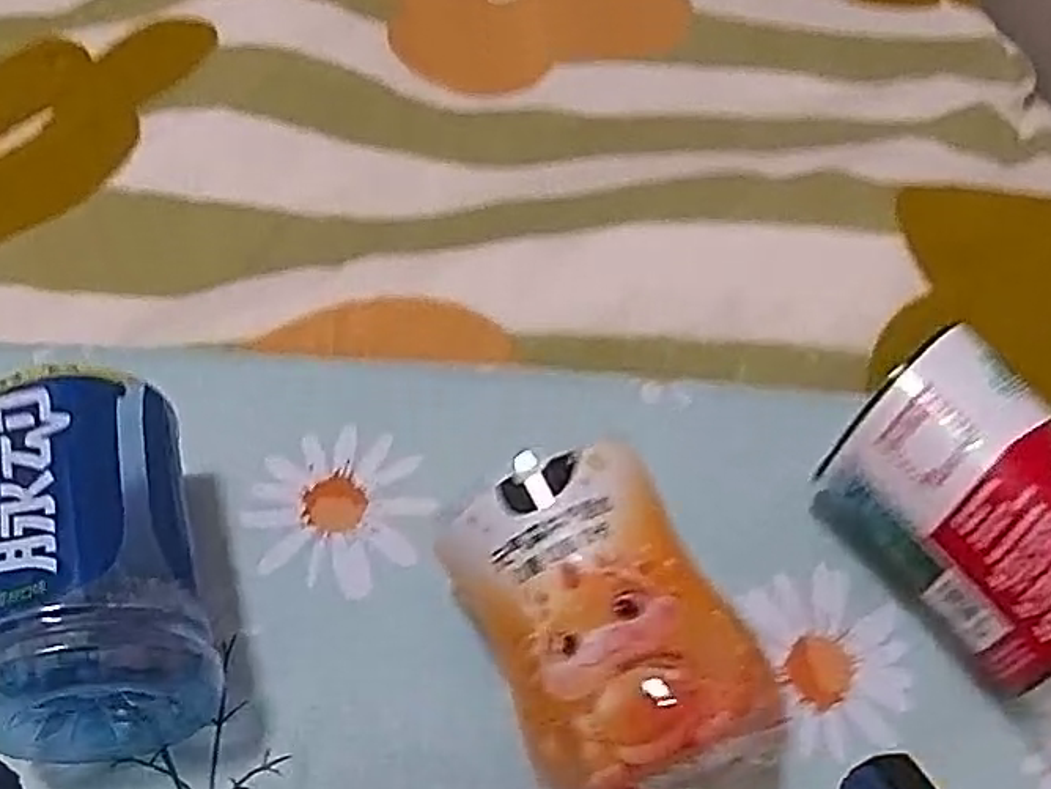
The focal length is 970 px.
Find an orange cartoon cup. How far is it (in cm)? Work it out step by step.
Pixel: (617, 648)
Opposite edges: (512, 691), (701, 568)
Apparent size = √((701 − 512)² + (691 − 568)²) = 225 px
Actual size ≈ 5.1 cm
Depth = focal length × actual size / apparent size = 970 × 5.1 / 225 = 22.0 cm
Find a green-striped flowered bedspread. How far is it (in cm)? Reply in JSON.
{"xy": [420, 81], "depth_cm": 65.7}
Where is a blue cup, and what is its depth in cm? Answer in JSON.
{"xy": [90, 577], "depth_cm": 20.7}
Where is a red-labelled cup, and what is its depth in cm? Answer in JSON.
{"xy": [1001, 522], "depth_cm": 22.0}
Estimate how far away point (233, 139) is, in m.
0.589
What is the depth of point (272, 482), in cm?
28.7
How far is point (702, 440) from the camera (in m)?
0.294
